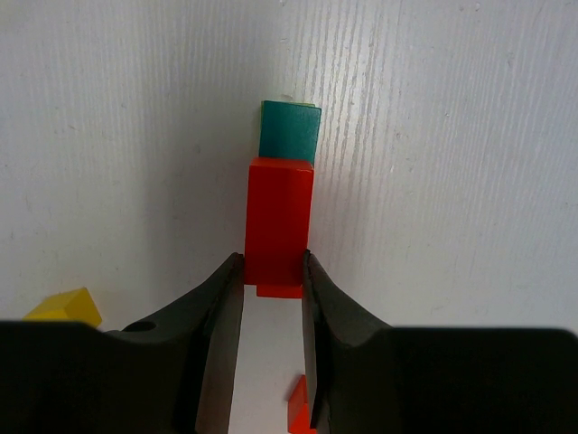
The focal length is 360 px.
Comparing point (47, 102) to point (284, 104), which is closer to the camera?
point (284, 104)

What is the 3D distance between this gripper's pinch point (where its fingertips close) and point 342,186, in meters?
0.071

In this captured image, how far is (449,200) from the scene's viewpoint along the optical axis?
202 millimetres

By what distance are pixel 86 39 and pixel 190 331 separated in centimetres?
17.4

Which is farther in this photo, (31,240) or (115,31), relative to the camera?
(31,240)

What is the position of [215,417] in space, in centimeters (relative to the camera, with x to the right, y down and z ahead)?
(-1.8, 4.7, 8.5)

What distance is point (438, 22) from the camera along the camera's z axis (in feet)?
0.576

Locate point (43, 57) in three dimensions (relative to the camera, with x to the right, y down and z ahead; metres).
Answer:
(-0.124, -0.083, 0.176)

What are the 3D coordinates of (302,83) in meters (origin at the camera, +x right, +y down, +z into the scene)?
(0.007, -0.072, 0.183)

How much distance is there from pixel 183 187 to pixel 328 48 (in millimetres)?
106

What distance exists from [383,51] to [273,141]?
3.11 inches

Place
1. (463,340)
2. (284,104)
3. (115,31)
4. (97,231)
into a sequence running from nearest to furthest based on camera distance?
(463,340) → (284,104) → (115,31) → (97,231)

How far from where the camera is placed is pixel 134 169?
19.3 centimetres

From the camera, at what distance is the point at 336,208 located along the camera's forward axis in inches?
7.97

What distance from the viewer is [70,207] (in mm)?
199

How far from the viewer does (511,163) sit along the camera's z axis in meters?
0.196

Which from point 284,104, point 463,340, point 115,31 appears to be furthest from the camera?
point 115,31

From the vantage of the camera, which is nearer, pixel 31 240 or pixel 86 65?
pixel 86 65

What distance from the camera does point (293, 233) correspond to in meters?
0.141

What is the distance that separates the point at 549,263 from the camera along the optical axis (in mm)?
214

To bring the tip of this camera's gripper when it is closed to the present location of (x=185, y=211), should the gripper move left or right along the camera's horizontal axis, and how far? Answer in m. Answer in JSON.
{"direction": "left", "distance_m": 0.053}

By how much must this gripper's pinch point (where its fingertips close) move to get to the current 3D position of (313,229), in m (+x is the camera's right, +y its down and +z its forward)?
(0.021, -0.013, 0.056)

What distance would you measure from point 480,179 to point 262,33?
14.2 cm

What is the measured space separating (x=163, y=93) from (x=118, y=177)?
53 mm

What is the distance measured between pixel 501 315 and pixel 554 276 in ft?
0.130

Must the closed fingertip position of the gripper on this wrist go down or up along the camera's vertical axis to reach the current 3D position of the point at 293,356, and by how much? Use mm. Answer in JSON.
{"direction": "down", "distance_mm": 71}

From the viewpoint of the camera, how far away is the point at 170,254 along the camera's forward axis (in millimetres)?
208
